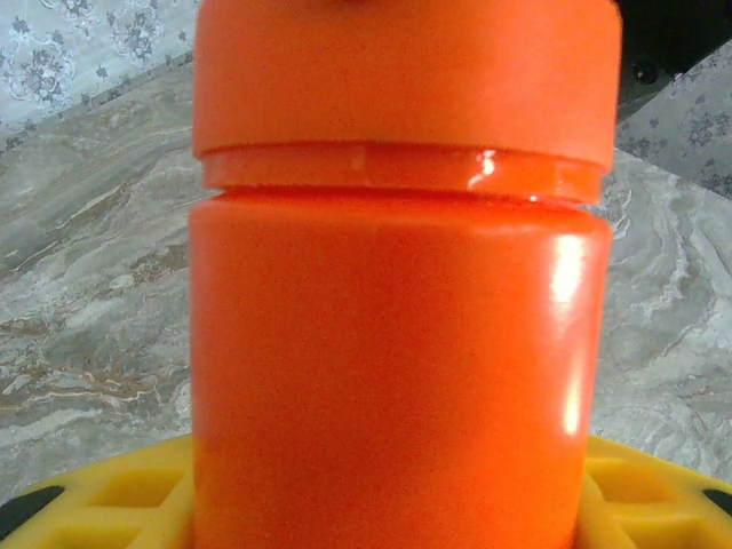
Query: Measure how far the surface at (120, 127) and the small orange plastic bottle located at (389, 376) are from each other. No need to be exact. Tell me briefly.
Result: Around 50 centimetres.
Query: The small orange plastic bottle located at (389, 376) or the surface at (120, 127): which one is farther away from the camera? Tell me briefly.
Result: The surface at (120, 127) is further.
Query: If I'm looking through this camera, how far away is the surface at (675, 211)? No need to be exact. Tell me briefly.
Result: It's 50 centimetres away.
